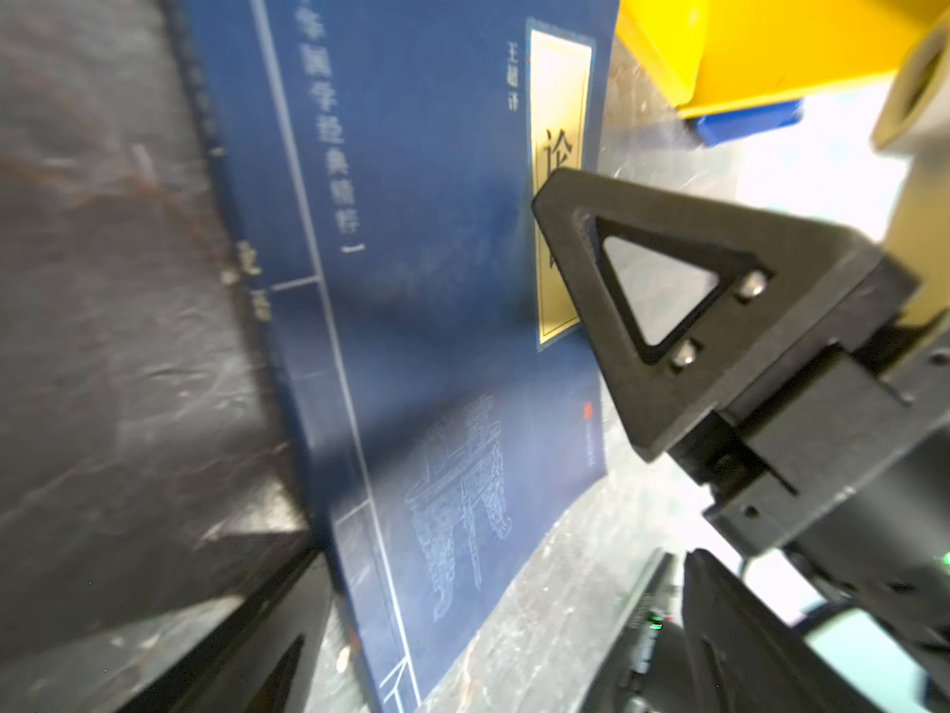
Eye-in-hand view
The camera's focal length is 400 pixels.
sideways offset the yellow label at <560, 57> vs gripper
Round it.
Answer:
Right 2cm.
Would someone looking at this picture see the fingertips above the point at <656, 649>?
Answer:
Yes.
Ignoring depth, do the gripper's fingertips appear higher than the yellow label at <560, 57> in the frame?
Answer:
No.
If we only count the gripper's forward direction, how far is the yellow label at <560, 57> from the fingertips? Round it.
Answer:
10cm.
